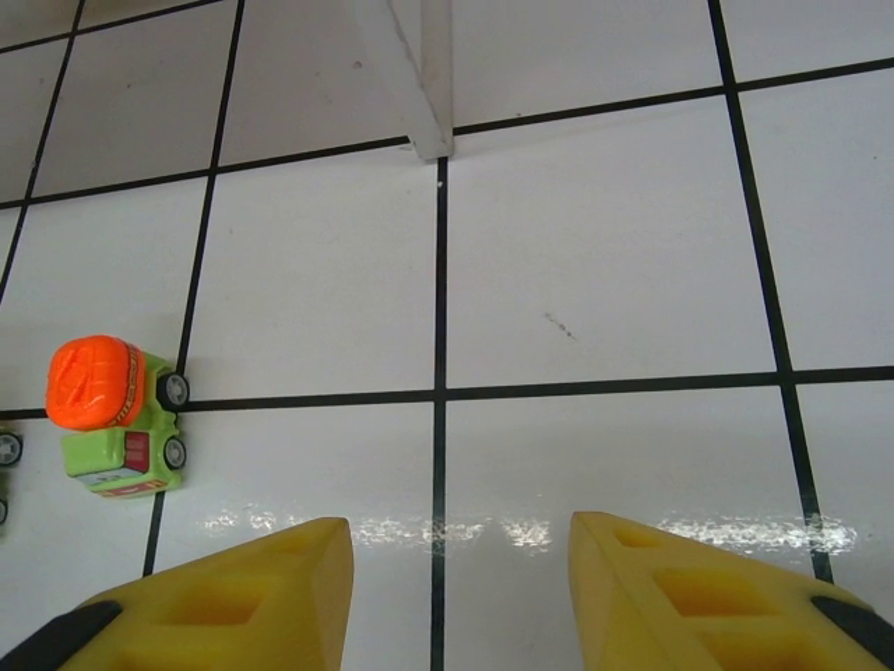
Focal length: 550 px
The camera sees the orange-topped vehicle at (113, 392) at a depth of 16.8 centimetres.
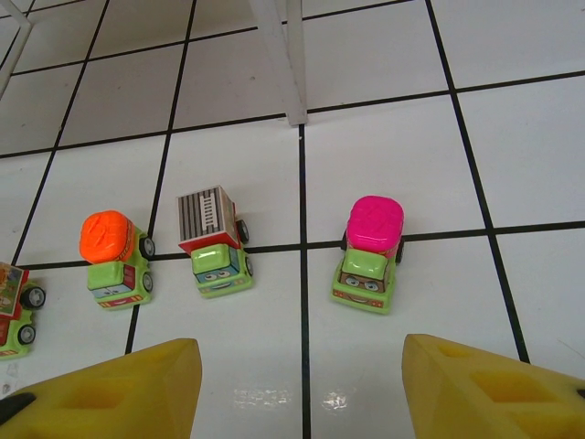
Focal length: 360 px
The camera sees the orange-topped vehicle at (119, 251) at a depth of 19.3 centimetres.
